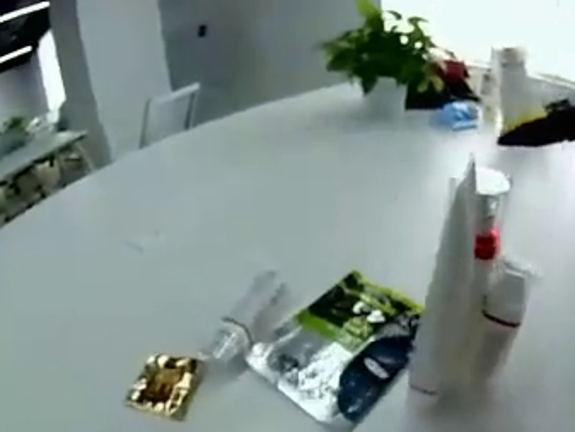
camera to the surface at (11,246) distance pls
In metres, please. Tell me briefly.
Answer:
From the viewpoint of this photo, the surface at (11,246) is 0.625 m away.
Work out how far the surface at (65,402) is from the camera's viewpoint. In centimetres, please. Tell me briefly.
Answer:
In this image, the depth of the surface at (65,402) is roughly 26.8 cm.
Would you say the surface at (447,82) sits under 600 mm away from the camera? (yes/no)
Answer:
No
